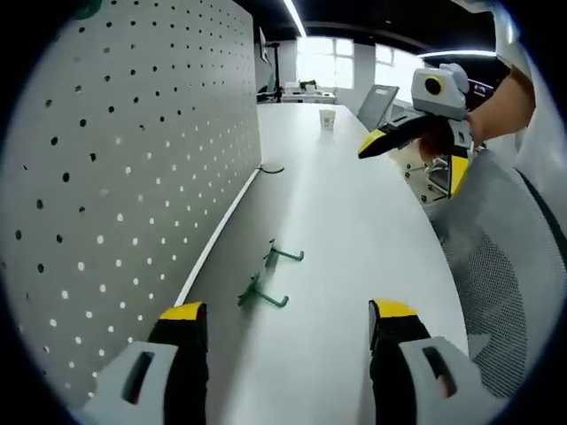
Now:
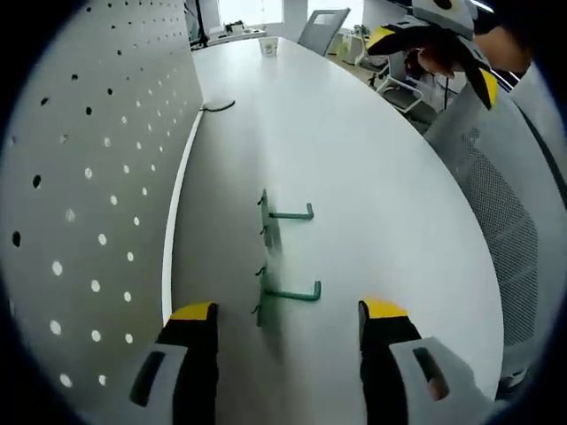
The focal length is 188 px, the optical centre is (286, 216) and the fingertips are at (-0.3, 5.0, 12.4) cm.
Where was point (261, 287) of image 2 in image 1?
[251, 287]
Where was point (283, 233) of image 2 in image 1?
[278, 262]
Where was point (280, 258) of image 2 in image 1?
[270, 276]
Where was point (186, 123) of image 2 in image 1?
[243, 177]
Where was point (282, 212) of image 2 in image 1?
[283, 251]
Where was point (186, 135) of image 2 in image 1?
[238, 187]
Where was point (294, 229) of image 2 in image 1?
[286, 263]
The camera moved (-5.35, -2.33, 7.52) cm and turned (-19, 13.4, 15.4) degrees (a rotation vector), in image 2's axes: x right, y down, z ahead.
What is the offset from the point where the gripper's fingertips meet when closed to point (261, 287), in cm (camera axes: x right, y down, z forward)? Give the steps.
In image 1: (251, 287)
Lens distortion: small
Corrected for the turn = (251, 287) rotated by (19, -13.4, -15.4) degrees = (220, 237)
Parallax in y = 237 - 287 = -50 px
Pixels from centre = 237 - 216 = 21 px
Depth = (focal length * move down - pixels from centre * move ahead) / parallax = (188 * (-2.33) - 21 * 7.52) / (-50) = (-438.04 - 157.92) / (-50) = -595.96 / (-50) = 11.9 cm
Right of the camera: about -1.7 cm
Down from the camera: about 4.8 cm
Offset = (right, down, depth) - fingertips = (-1.7, 4.8, 11.9) - (-0.3, 5.0, 12.4) = (-1.4, -0.2, -0.5) cm
Would closing now pinch that exact spot? yes
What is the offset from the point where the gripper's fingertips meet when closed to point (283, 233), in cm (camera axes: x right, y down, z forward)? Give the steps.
In image 1: (278, 262)
Lens distortion: small
Corrected for the turn = (278, 262) rotated by (19, -13.4, -15.4) degrees = (238, 206)
Parallax in x = 238 - 283 = -45 px
Pixels from centre = 238 - 286 = -48 px
Depth = (focal length * move right - pixels from centre * move ahead) / parallax = (188 * (-5.35) - (-48) * 7.52) / (-45) = (-1005.8 - (-360.96)) / (-45) = -644.84 / (-45) = 14.3 cm
Right of the camera = (x - centre x) * depth / focal length = (283 - 286) * 14.3 / 188 = -0.2 cm
Down from the camera = (y - centre y) * depth / focal length = (233 - 216) * 14.3 / 188 = 1.3 cm
Offset = (right, down, depth) - fingertips = (-0.2, 1.3, 14.3) - (-0.3, 5.0, 12.4) = (0.1, -3.7, 1.9) cm
Would closing now pinch that exact spot? no
